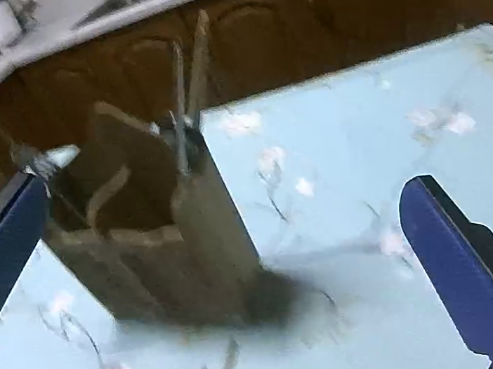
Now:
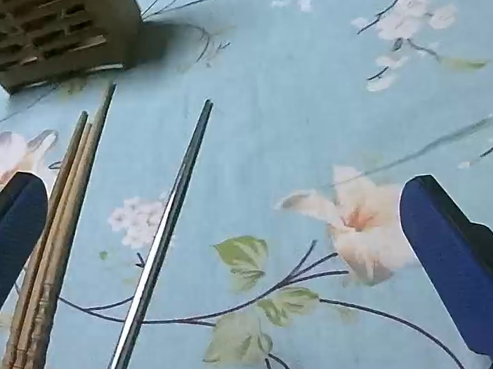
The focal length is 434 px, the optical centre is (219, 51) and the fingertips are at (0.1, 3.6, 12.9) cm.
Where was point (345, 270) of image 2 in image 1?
out of view
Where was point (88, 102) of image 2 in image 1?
[208, 357]
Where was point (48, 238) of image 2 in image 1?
out of view
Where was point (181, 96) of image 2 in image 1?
out of view
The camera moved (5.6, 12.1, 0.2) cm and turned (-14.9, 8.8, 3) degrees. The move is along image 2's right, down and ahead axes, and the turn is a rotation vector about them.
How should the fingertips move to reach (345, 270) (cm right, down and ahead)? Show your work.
Same point in image 1: out of view, so can't triangulate
Depth by eye ~ 16.4 cm
Right of the camera ~ 5.4 cm
Down from the camera ~ 9.4 cm
From the fingertips = (right, down, depth) - fingertips = (5.4, 9.4, 16.4) - (0.1, 3.6, 12.9) = (5.3, 5.8, 3.5) cm
Between the fingers? no
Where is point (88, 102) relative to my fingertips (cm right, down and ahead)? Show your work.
Same point in image 1: (208, 357)
Lens distortion: too large to triangulate
Depth by eye ~ 32.1 cm
Right of the camera ~ -10.1 cm
Down from the camera ~ 3.9 cm
From the fingertips = (right, down, depth) - fingertips = (-10.1, 3.9, 32.1) - (0.1, 3.6, 12.9) = (-10.2, 0.3, 19.2) cm
Between the fingers? no
